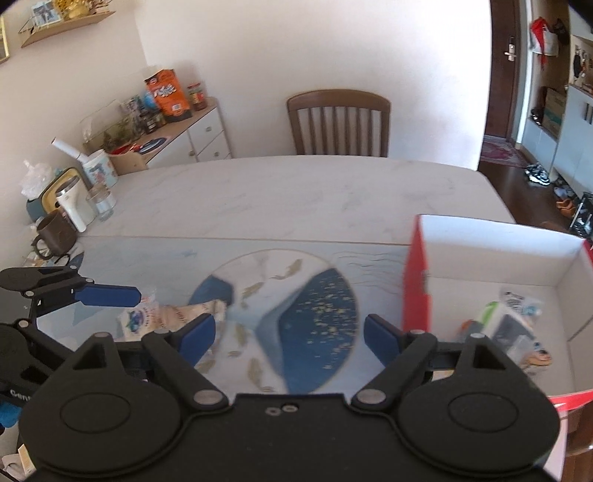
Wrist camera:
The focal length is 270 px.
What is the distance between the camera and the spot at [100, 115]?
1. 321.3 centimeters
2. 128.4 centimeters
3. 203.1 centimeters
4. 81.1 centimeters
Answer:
4.
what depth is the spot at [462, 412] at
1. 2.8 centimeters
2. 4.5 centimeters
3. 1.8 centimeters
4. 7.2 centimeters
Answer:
2.
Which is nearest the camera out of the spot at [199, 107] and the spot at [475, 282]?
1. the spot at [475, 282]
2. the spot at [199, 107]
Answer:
1.
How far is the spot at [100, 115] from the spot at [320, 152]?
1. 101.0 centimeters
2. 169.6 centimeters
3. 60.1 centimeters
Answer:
1.
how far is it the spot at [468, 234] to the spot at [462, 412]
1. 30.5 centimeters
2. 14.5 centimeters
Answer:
1.
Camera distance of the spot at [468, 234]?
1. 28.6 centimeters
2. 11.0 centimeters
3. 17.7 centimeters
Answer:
1.
